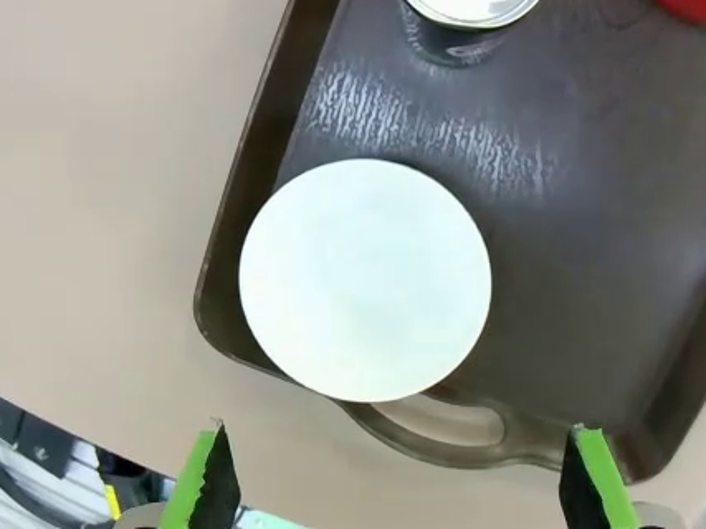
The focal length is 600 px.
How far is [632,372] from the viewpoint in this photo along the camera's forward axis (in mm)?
321

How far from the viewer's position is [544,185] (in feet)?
0.98

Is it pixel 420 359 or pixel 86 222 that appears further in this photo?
pixel 86 222

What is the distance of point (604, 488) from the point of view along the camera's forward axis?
10.4cm

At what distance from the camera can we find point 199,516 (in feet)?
0.36

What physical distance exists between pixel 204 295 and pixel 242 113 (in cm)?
9.7

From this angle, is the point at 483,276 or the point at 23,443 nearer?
the point at 483,276

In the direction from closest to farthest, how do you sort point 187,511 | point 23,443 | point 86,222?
point 187,511
point 86,222
point 23,443

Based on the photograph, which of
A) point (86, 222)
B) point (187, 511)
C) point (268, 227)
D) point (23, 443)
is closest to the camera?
point (187, 511)

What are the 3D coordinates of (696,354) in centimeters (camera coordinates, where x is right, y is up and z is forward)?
(19.8, -5.2, 30.4)

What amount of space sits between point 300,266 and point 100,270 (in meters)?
0.15

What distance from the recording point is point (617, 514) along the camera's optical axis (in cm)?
9.5

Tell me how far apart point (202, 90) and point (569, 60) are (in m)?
0.19

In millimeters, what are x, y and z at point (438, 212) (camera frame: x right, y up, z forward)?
(36, 22, 253)

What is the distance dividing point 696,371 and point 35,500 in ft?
2.13

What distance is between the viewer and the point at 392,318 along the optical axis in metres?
0.27

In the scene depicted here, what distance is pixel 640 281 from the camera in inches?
12.08

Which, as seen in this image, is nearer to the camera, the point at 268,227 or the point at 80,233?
the point at 268,227

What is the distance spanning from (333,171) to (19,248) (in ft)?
0.74

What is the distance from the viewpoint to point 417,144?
30.0cm

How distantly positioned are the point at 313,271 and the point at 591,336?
165 mm

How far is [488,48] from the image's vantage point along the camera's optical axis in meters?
0.26

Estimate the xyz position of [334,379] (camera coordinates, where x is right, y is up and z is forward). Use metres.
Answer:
(-0.009, -0.053, 0.276)
